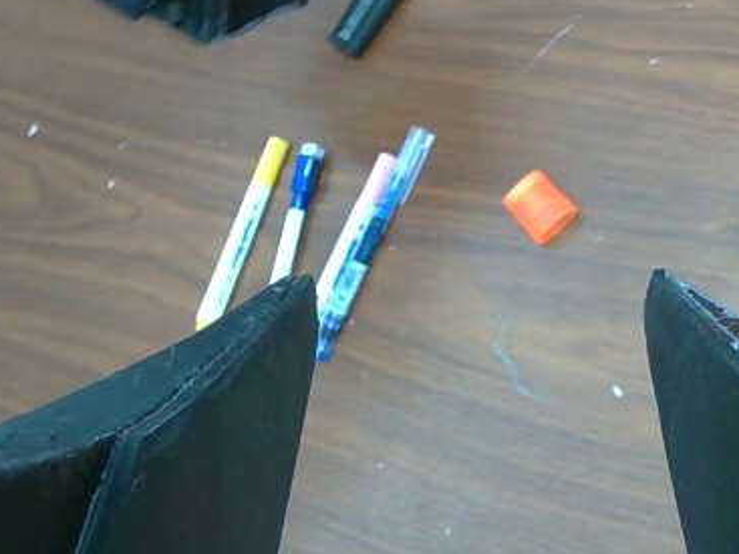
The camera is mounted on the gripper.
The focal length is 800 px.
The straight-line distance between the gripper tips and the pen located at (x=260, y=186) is 35.2 centimeters.
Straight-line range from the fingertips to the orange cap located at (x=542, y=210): 26.4 centimeters.
